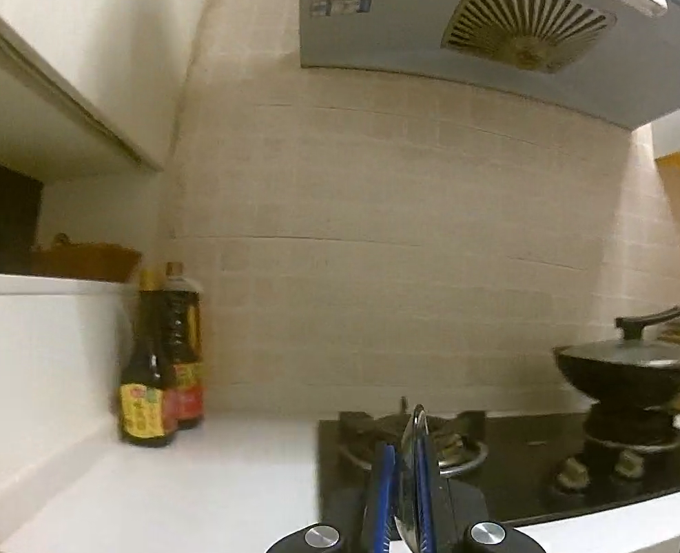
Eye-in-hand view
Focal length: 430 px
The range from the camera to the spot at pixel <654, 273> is ninety centimetres.
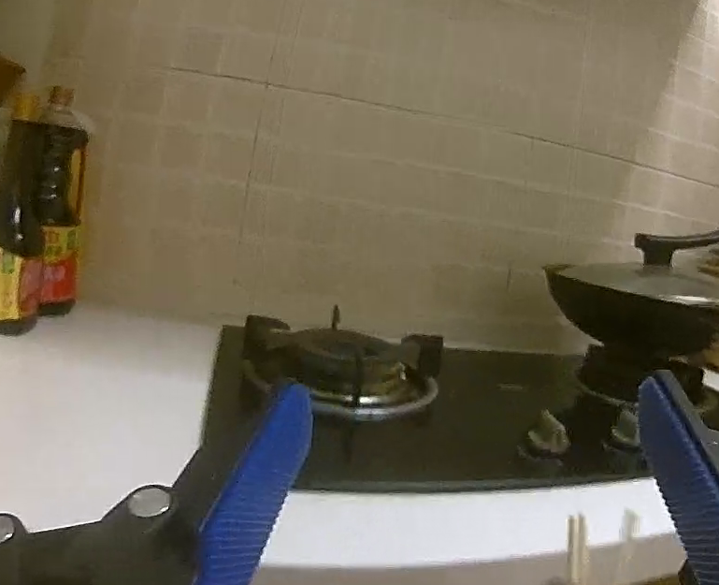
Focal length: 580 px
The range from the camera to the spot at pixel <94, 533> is eight centimetres.
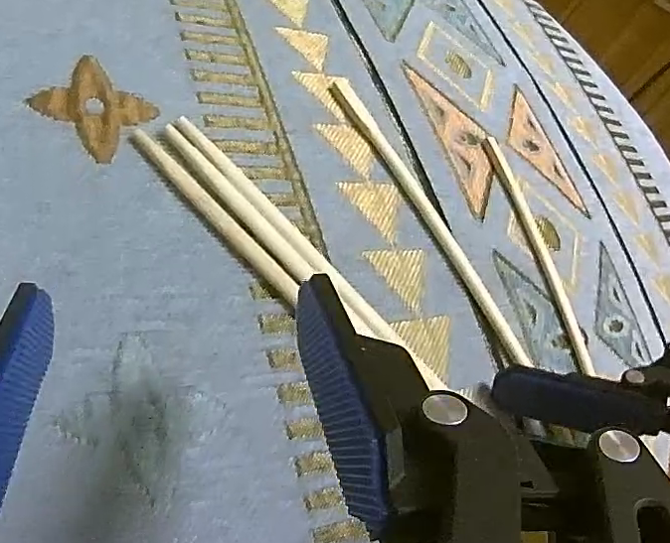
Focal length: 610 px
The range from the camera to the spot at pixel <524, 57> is thirty-five centimetres.
